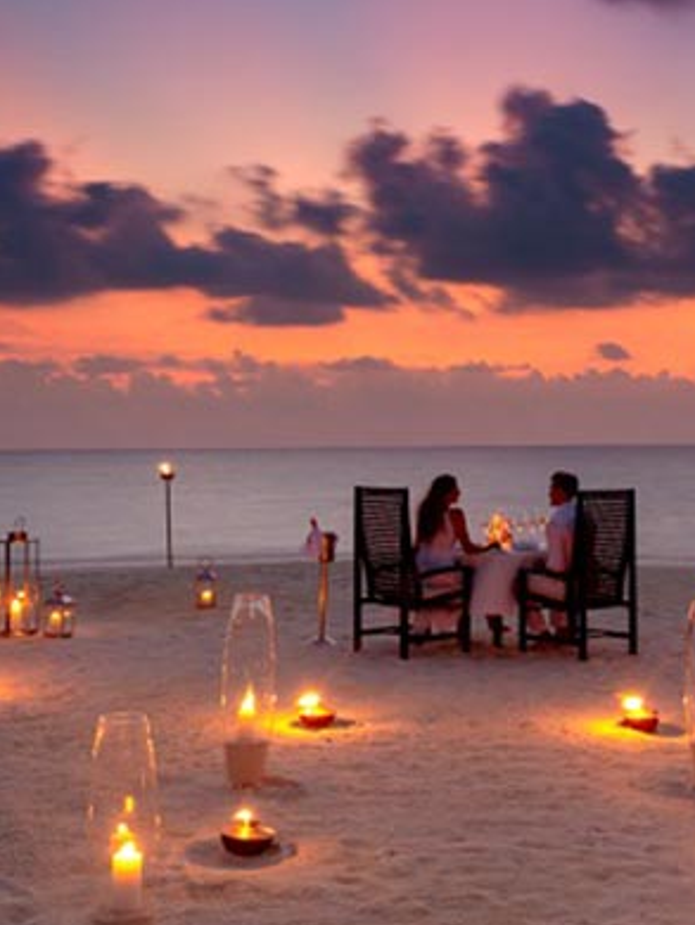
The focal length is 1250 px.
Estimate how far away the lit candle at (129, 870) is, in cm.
388.5
